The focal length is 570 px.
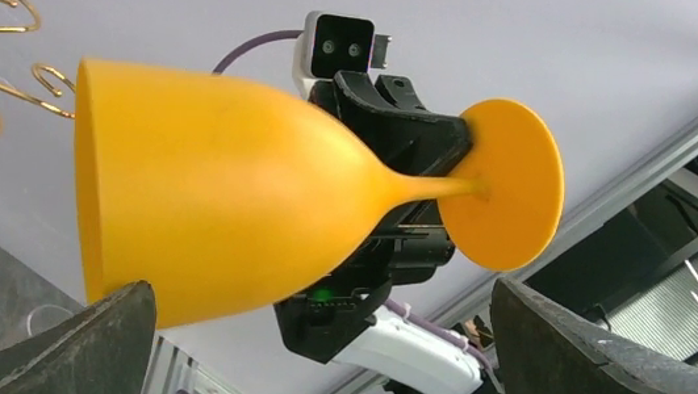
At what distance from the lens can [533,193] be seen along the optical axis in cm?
24.7

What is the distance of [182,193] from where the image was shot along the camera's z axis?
151mm

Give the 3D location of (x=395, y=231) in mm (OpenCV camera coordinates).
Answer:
(26, 20, 326)

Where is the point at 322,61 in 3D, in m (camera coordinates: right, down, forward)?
(-0.017, -0.087, 0.369)

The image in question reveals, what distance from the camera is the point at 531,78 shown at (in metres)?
0.753

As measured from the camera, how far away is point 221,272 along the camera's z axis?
0.161 metres

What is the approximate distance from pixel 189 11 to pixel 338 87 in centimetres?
41.6

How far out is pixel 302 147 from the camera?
0.576 ft

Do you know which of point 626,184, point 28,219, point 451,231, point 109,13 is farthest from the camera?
point 626,184

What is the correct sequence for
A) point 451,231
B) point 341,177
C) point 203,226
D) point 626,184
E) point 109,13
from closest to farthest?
1. point 203,226
2. point 341,177
3. point 451,231
4. point 109,13
5. point 626,184

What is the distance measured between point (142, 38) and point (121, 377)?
2.098 feet

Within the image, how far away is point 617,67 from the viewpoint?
0.760 meters

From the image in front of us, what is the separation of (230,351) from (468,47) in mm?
573

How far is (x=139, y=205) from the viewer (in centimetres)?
14.5

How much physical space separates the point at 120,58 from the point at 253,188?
0.607 metres

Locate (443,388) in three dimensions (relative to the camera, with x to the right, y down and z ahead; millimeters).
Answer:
(91, 186, 547)

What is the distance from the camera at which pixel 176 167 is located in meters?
0.151

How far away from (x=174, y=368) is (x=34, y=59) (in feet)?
1.539

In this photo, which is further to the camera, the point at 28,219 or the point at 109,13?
the point at 28,219

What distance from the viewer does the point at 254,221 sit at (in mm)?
160

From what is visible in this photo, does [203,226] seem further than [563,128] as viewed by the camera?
No

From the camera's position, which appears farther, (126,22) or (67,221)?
(67,221)

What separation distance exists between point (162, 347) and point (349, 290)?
0.537 meters
